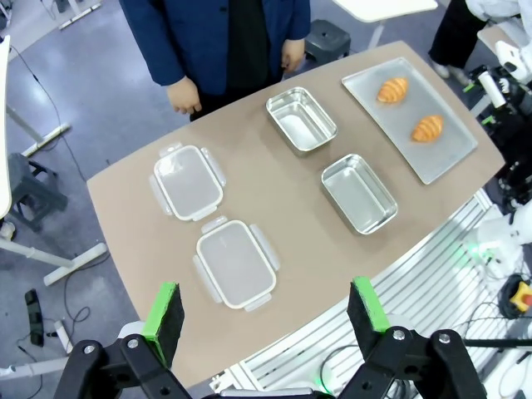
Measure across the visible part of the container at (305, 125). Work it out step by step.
True size ~ 18.0 cm
Edges: (281, 93), (320, 146)
Apparent size = sqrt((320 - 281)**2 + (146 - 93)**2) = 66 px
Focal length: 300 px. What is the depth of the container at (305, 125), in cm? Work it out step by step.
Distance from the camera = focal length * true size / apparent size = 300 * 18.0 / 66 = 81.8 cm
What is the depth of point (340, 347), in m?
0.743
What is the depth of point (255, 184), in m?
0.744
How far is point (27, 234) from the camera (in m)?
1.568
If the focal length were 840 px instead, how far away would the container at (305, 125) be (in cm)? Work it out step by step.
Distance from the camera = focal length * true size / apparent size = 840 * 18.0 / 66 = 229.1 cm
